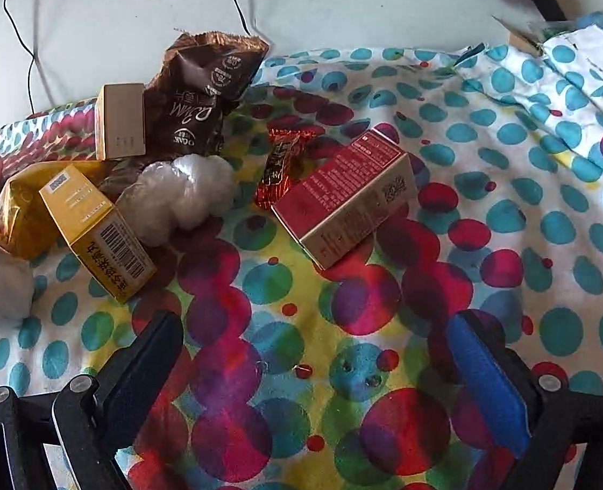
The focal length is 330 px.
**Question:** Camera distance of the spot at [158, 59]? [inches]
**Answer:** Approx. 14.3 in

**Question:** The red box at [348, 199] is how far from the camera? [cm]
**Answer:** Approx. 13.6 cm

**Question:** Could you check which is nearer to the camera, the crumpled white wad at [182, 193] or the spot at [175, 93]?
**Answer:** The crumpled white wad at [182, 193]

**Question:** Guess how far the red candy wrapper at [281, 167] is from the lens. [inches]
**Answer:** Approx. 7.2 in

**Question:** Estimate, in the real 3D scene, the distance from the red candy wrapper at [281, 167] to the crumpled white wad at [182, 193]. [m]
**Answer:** Approx. 0.058 m

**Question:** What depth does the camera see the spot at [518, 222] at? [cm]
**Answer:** Approx. 14.8 cm

